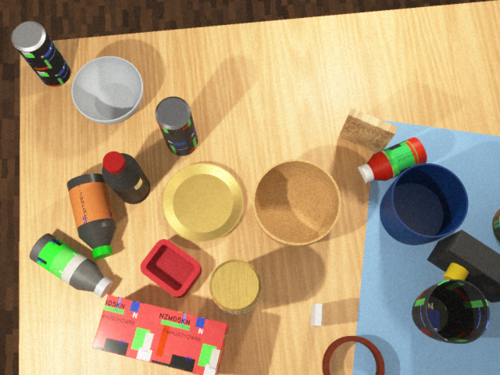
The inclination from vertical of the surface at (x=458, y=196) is 1 degree.
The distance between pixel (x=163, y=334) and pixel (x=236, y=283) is 12.4 cm.
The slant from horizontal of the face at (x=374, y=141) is 90 degrees.
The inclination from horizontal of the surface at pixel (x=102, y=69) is 66 degrees.
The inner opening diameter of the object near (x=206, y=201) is 13.2 cm.
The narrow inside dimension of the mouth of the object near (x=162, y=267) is 4.7 cm.
